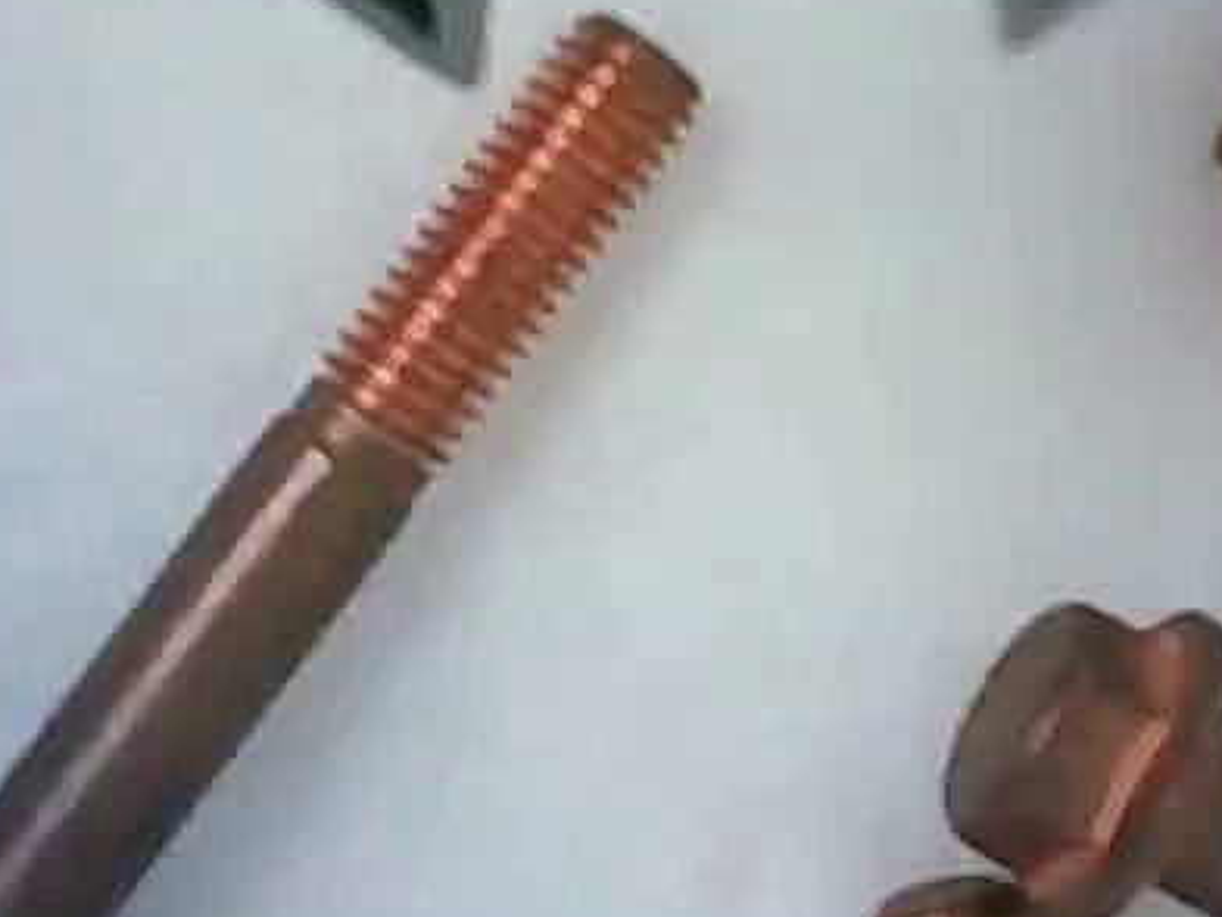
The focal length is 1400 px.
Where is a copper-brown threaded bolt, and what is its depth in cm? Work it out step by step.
Pixel: (568, 154)
Edge pixels: (375, 421), (653, 45)
Size in pixels = √((653 − 375)² + (421 − 45)²) = 468 px
True size ≈ 5.6 cm
Distance from the camera = focal length × true size ÷ size in pixels = 1400 × 5.6 ÷ 468 = 16.8 cm
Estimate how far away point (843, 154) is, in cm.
19.2
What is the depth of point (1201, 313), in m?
0.185
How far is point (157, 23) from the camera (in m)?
0.205
